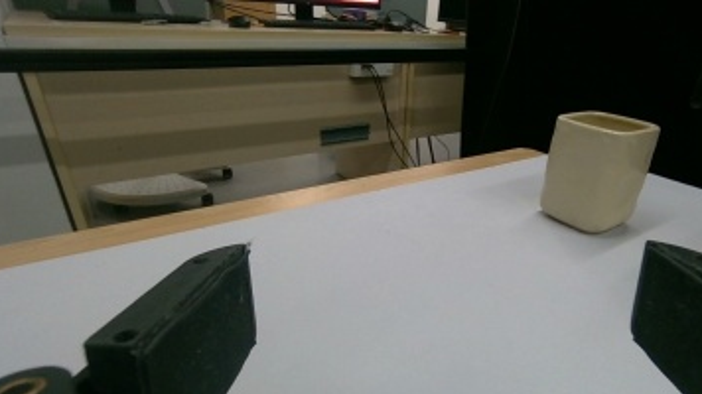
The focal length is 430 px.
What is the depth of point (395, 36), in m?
1.413
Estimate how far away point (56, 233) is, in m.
1.212
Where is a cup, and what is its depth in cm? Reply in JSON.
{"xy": [602, 144], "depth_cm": 39.9}
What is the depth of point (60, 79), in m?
1.099
